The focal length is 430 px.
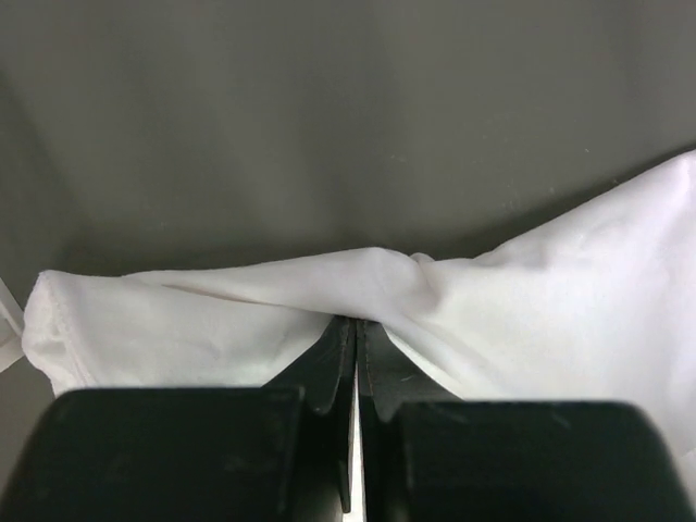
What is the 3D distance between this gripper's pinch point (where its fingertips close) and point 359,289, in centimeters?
2.1

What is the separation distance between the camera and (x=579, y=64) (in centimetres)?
12.9

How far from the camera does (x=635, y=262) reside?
14.2 cm

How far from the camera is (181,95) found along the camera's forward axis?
123 millimetres

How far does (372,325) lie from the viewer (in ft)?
0.396

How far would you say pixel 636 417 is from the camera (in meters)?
0.033

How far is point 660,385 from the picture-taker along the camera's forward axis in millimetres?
158

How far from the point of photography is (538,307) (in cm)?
14.0

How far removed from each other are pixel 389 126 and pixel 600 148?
0.227ft

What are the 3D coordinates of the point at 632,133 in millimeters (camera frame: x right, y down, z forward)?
(90, -41, 135)

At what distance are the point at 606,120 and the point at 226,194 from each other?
122mm

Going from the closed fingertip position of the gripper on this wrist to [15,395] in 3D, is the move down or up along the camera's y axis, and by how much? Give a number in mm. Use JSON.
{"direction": "down", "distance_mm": 28}

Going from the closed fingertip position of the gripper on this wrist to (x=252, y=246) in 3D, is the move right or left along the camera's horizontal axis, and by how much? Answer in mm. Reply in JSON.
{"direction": "left", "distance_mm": 34}

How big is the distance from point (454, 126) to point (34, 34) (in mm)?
122

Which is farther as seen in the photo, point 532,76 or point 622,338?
point 622,338

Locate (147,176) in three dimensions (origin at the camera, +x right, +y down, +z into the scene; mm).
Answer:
(-63, -26, 130)

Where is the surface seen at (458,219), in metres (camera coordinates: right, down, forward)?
(0.035, -0.014, 0.140)

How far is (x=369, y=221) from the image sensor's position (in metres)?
0.139

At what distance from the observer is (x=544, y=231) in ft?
0.454

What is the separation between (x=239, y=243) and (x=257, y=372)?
4.3 centimetres

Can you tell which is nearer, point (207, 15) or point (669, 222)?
point (207, 15)

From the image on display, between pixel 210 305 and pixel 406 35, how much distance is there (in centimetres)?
10.0

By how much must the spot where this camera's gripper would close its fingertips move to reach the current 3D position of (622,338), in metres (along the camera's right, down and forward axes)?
(0.095, 0.008, 0.000)
